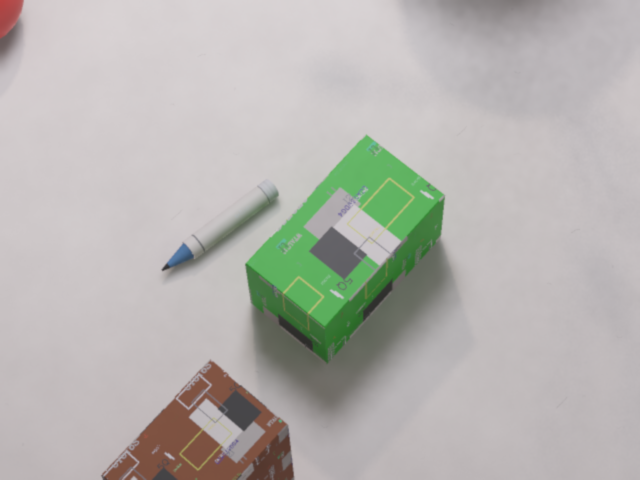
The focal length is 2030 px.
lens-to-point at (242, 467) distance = 1.20 m
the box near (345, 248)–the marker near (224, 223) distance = 0.11 m
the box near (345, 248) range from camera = 1.33 m
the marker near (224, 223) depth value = 1.41 m
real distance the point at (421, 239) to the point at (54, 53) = 0.31 m
